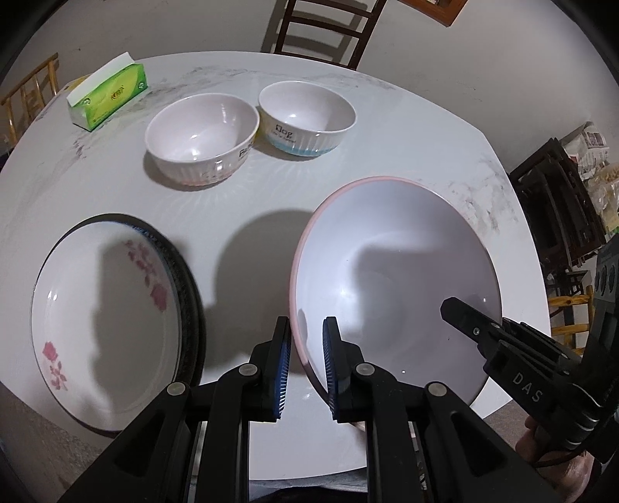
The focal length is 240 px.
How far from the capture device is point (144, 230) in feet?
0.521

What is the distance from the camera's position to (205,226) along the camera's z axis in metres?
0.213

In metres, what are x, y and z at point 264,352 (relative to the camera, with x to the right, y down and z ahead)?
(-0.018, 0.037, 0.093)

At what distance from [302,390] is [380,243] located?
0.140 meters

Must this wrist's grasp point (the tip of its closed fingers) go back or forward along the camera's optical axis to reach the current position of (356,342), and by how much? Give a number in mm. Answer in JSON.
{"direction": "forward", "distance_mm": 42}

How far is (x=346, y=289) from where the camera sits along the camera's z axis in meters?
0.178

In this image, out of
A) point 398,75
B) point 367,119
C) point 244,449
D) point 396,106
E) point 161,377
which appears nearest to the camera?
point 244,449

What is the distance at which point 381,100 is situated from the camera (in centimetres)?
38.8

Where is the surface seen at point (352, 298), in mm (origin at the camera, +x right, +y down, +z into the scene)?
(34, 28, 180)

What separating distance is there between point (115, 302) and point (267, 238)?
0.515ft

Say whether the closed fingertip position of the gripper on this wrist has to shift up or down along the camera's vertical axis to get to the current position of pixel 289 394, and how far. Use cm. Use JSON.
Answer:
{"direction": "down", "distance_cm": 7.7}

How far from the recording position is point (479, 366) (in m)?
0.119

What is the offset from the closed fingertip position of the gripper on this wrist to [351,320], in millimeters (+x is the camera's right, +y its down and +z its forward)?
(33, 9, 46)

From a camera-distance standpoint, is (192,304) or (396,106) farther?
(396,106)

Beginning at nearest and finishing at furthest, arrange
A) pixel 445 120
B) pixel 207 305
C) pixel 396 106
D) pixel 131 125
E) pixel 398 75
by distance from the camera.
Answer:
pixel 207 305 < pixel 131 125 < pixel 396 106 < pixel 445 120 < pixel 398 75

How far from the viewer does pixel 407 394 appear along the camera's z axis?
0.225 ft

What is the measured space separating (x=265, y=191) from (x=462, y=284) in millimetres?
208

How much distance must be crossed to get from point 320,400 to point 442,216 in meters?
0.181

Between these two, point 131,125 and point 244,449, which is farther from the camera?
point 131,125

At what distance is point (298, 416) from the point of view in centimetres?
17.5

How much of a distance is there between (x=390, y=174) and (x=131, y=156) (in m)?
0.349

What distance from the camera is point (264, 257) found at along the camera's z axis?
0.217 meters

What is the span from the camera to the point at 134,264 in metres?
0.162

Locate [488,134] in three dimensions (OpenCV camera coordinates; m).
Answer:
(1.253, -0.893, 1.116)

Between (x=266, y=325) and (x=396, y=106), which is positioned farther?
(x=396, y=106)

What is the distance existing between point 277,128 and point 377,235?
0.483 feet

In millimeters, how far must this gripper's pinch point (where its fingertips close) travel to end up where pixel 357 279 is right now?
67
